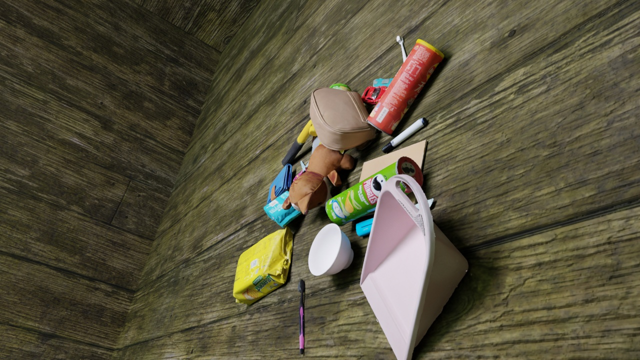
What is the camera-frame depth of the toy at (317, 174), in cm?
116.9
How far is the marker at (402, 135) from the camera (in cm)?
101.7
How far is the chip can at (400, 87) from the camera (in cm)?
104.3
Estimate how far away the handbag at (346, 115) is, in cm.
116.3
